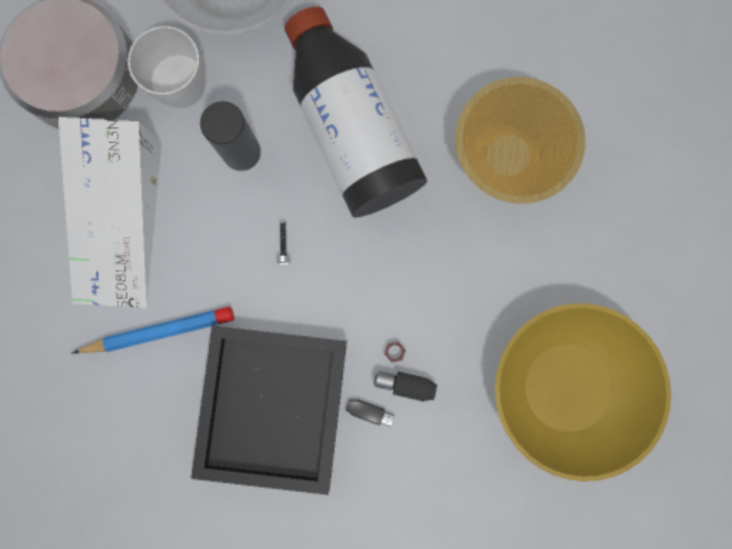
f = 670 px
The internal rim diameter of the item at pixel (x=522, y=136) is 7.4 centimeters.
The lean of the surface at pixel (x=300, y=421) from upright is 90°.
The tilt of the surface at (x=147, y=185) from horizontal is 89°.
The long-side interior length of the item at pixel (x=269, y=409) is 8.3 centimeters.
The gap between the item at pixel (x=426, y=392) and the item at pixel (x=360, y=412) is 1.1 centimeters.
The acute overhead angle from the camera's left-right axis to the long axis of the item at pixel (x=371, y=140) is 65°.
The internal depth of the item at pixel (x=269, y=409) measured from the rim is 1.2 centimeters.
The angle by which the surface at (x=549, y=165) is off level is 58°.
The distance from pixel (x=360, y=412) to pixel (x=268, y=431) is 6.2 centimeters.
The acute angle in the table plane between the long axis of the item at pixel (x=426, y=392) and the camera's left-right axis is 13°.
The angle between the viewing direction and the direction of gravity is 6°.
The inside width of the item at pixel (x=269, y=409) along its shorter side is 7.3 centimeters.
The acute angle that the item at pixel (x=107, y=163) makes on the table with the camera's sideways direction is 87°.
